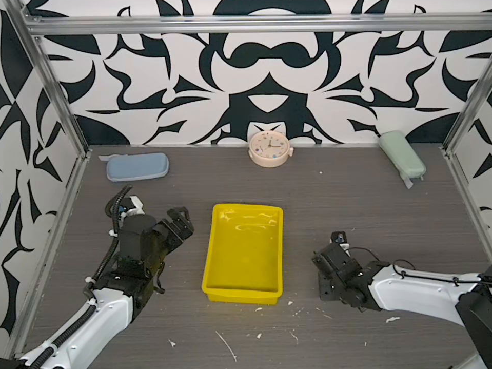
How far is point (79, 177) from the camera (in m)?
1.215
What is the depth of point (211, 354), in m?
0.845
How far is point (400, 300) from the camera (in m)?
0.612
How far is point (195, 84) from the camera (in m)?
1.111
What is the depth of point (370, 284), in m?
0.650
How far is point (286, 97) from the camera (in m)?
1.148
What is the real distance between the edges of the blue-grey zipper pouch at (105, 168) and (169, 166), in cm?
19.0
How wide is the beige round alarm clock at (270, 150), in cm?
13.0
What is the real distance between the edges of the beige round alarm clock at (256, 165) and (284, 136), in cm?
13.5
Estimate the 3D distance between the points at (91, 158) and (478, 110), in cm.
118.0
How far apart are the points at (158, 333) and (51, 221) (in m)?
0.493
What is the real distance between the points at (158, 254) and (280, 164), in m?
0.558
